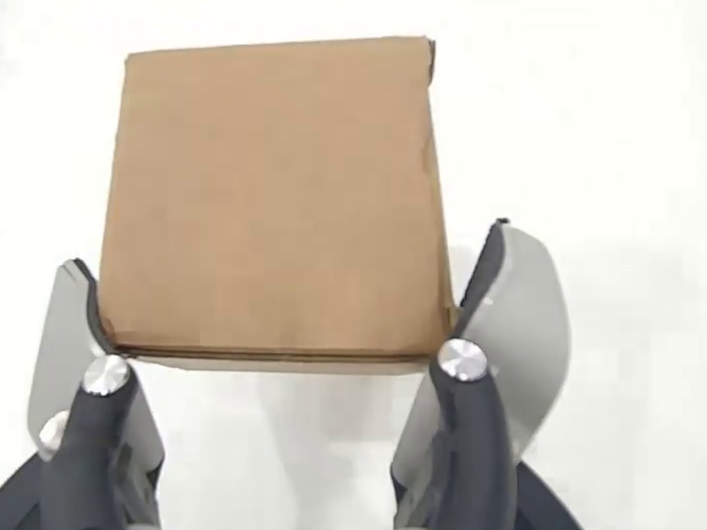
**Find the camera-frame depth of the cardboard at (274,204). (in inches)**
4.1

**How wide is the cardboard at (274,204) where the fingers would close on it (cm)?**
7.4

